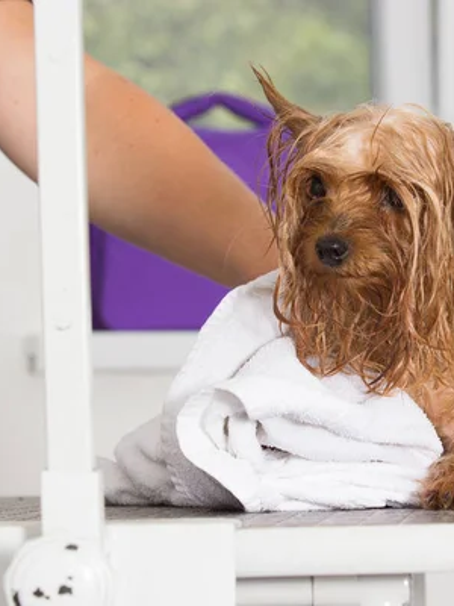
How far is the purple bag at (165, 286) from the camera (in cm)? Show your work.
Edges: (226, 92), (134, 331)
Real size ≈ 24.1 cm
Size in pixels = sqrt((226 - 134)^2 + (331 - 92)^2) = 256 px
Focal length ≈ 2350 px
Depth = focal length * real size / size in pixels = 2350 * 24.1 / 256 = 221.2 cm
